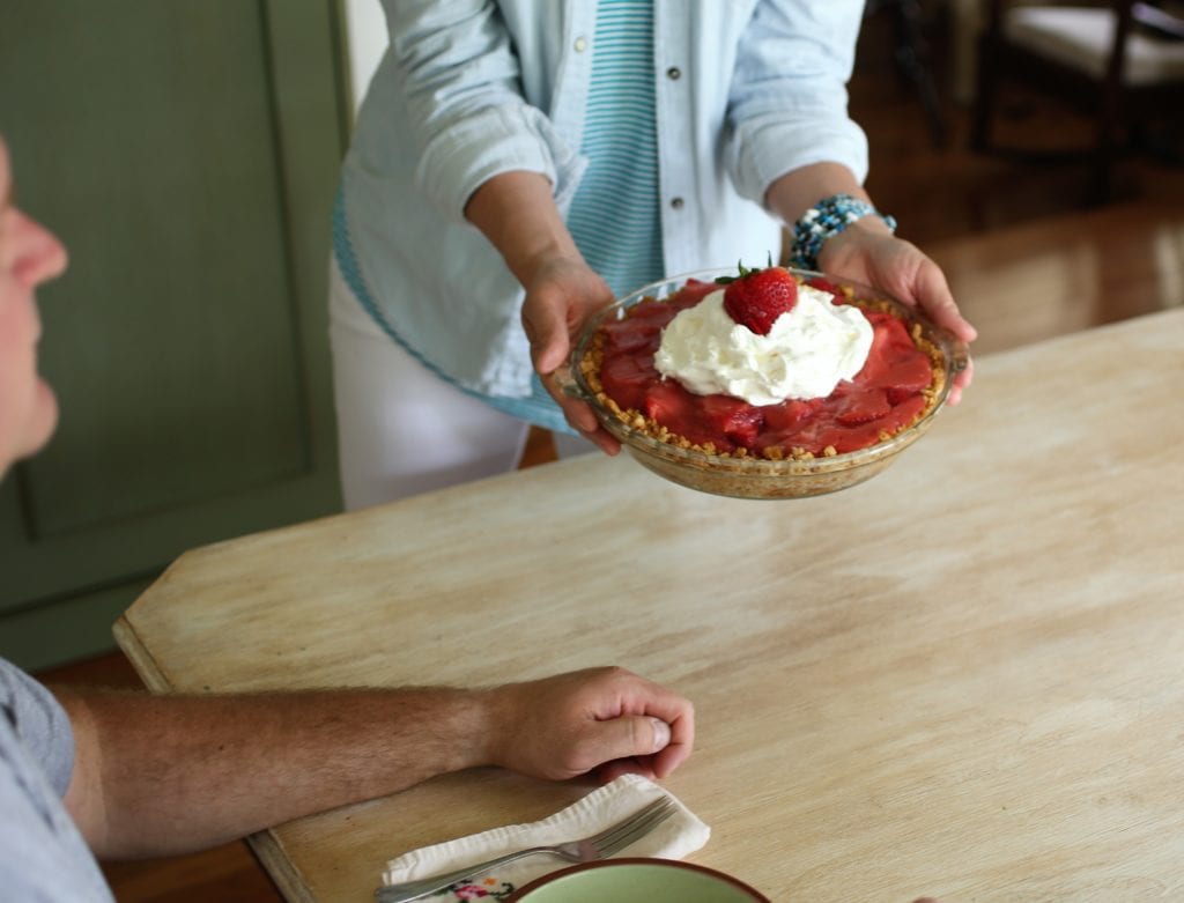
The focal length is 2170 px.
**Tell me the width of the whole strawberry on top at (759, 296) in the real world.**
Approx. 0.05 meters

**The length of the glass pie dish is what?**
Approx. 0.23 meters

**How long is the strawberry pie at (766, 365) from one end to the other?**
Approx. 0.23 meters

